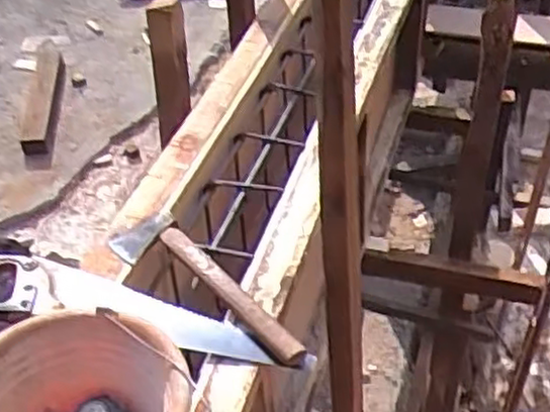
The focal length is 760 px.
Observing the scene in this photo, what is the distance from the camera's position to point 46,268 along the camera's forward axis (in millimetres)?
1051

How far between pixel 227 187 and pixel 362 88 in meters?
0.355

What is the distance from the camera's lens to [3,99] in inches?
81.66

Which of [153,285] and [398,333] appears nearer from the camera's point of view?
[153,285]

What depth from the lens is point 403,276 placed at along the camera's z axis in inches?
65.00

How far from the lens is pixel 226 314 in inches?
39.81

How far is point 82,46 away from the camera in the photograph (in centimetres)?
219.6

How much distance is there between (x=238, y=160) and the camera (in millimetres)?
1391

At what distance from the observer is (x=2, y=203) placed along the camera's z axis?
1786 mm

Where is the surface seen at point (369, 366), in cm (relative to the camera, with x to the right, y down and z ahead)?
(26.6, 45.1, 212.6)

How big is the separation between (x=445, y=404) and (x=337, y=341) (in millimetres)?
807

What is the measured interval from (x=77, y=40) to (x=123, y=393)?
157.2 cm

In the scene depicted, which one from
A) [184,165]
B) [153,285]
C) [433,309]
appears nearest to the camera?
[153,285]

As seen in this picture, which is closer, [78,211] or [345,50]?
[345,50]

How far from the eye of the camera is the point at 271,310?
3.409 feet

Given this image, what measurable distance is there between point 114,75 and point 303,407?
3.945 feet

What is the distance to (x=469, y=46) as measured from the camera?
197.6 centimetres

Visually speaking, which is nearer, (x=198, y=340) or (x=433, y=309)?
(x=198, y=340)

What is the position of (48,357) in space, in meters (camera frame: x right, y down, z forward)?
(-0.263, 0.176, 0.882)

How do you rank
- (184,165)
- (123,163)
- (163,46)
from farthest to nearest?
(123,163) → (163,46) → (184,165)

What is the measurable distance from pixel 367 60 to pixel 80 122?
3.047 feet

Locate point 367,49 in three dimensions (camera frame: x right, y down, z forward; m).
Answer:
(0.178, -0.301, 1.457)

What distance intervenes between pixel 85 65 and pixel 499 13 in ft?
4.174
